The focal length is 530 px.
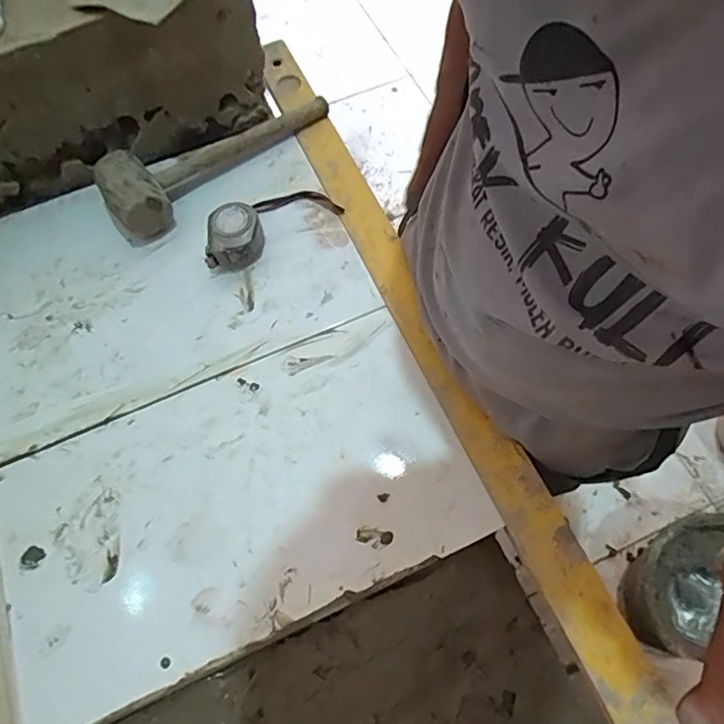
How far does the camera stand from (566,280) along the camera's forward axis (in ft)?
0.970

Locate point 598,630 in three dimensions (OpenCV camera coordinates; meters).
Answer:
(0.198, 0.224, 0.440)

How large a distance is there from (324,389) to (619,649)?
0.342m

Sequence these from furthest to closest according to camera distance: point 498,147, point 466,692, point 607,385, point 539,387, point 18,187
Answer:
point 18,187 → point 466,692 → point 539,387 → point 607,385 → point 498,147

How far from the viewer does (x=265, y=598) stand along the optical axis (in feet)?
1.513

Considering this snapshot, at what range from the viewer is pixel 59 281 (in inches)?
23.71

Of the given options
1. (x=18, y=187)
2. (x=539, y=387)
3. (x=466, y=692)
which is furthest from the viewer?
(x=18, y=187)

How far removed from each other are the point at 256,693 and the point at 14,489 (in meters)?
0.300

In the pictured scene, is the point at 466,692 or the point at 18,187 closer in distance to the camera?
the point at 466,692

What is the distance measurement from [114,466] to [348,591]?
10.04 inches

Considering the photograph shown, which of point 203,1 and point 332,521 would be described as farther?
point 203,1

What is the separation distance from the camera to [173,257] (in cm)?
61.4

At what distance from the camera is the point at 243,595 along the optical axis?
1.520ft

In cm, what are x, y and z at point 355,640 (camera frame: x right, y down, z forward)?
(-0.5, 23.9, 45.2)

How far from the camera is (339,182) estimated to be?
0.641 metres

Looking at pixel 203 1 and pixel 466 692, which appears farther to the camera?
pixel 203 1

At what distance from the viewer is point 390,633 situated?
45.4 cm

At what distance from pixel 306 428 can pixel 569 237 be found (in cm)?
31.9

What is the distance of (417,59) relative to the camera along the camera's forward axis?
6.306 feet

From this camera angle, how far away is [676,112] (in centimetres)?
18.0

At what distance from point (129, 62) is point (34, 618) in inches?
22.18

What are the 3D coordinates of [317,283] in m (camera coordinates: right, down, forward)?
(-0.050, -0.087, 0.589)

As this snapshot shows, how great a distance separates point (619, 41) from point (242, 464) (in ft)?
1.437
